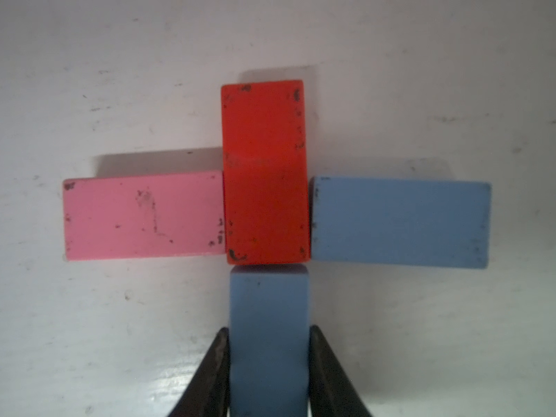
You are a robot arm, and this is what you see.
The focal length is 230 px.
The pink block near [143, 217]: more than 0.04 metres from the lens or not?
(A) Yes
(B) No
(A) Yes
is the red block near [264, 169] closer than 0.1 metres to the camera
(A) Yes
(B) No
(A) Yes
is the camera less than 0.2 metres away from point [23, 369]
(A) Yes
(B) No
(A) Yes
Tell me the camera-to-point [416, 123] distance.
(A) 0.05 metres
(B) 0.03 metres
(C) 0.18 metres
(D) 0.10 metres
(D) 0.10 metres
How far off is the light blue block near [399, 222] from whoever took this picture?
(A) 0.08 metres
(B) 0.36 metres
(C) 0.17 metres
(A) 0.08 metres
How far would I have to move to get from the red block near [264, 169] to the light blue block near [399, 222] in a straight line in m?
0.05 metres.
